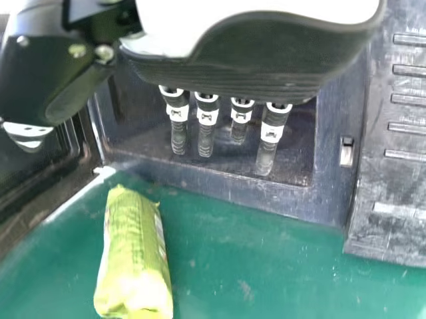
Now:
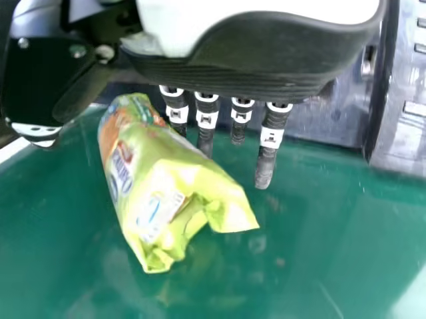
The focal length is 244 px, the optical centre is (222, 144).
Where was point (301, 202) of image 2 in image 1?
[269, 289]
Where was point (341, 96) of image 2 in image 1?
[321, 185]
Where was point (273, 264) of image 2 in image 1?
out of view
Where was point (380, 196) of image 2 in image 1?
[347, 282]
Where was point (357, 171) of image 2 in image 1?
[334, 253]
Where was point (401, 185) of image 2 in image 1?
[376, 267]
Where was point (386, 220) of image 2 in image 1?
[342, 310]
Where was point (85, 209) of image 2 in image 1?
hidden
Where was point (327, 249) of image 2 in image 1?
out of view
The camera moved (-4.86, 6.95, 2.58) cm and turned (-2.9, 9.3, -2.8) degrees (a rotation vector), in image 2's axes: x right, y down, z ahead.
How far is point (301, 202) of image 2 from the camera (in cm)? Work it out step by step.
Same point in image 1: (269, 289)
Lens distortion: too large to triangulate
Depth by eye ≈ 15.3 cm
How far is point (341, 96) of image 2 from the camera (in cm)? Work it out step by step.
Same point in image 1: (321, 185)
Lens distortion: too large to triangulate
Depth by eye ≈ 18.9 cm
